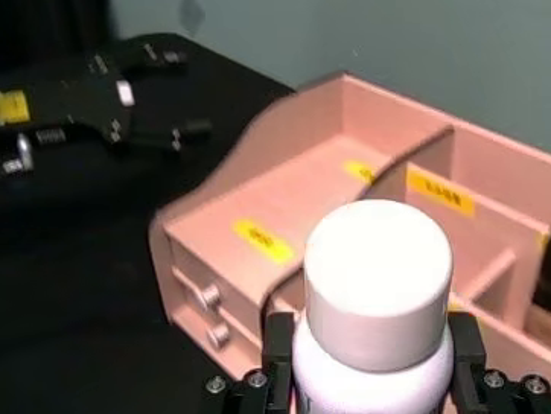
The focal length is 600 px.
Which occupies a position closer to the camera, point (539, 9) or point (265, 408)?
point (265, 408)

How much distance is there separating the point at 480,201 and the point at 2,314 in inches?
13.98

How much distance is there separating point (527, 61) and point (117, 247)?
1.265ft

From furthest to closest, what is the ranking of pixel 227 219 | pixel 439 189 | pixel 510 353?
pixel 227 219 → pixel 439 189 → pixel 510 353

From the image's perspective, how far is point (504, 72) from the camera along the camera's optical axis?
0.514 metres

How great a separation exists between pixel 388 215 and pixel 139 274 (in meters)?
0.384

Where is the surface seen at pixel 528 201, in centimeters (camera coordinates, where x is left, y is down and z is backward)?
(-16.5, -0.3, -37.6)

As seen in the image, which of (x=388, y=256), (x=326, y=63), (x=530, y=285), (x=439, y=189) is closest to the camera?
(x=388, y=256)

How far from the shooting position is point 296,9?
701mm

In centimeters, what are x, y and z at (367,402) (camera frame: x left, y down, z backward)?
(-2.1, 4.3, -13.6)

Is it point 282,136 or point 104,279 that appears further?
point 104,279

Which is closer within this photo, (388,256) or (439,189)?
(388,256)

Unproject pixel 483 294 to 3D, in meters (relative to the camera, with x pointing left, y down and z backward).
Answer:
(-0.114, 0.048, -0.324)

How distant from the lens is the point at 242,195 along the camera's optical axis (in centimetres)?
43.2

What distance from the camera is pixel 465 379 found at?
0.468 feet

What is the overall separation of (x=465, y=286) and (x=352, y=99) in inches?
6.78

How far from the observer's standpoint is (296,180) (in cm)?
44.3

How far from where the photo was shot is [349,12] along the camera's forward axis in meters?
0.635

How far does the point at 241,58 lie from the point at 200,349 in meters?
0.508

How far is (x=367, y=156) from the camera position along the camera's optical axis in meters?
0.465

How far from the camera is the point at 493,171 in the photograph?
0.388 metres

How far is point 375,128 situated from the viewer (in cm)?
45.8

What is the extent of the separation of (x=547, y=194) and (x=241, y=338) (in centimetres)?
21.6
